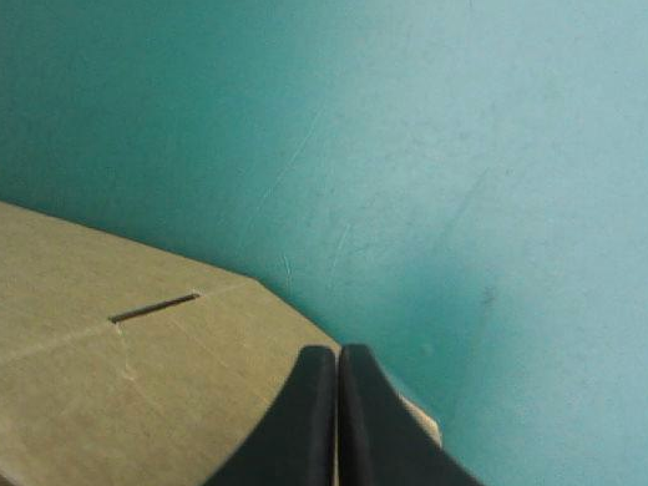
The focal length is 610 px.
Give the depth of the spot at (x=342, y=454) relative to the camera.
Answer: Somewhere near 0.104 metres.
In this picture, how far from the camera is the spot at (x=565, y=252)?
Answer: 0.274 metres.
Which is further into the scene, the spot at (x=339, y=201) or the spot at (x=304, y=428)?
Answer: I'd go with the spot at (x=339, y=201).
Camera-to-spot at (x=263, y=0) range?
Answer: I'd estimate 0.302 metres.
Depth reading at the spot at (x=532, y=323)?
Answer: That's 0.275 metres.
